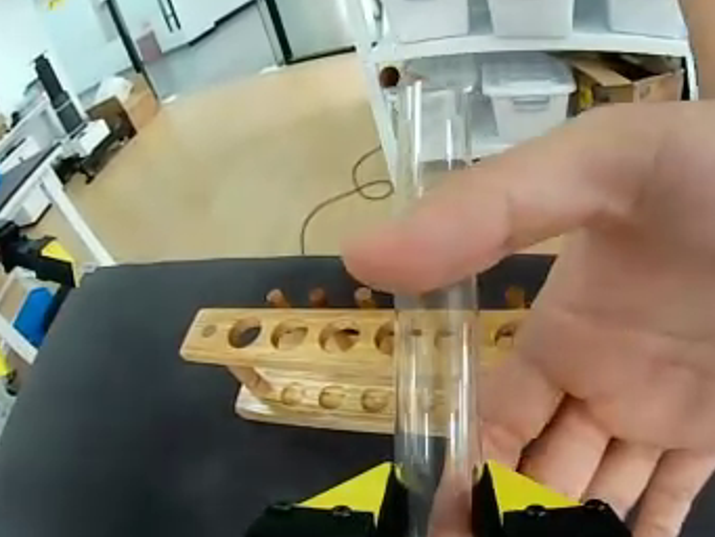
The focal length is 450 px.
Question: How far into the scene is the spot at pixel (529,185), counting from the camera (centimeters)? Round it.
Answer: 9 centimeters

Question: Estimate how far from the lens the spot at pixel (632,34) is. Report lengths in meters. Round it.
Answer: 1.04 meters

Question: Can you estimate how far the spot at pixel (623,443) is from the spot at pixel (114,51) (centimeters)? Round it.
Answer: 481 centimeters

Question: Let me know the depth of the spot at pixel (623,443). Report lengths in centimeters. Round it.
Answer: 12 centimeters

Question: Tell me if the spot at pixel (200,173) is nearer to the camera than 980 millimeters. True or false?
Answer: false

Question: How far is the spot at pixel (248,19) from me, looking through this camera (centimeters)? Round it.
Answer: 430 centimeters

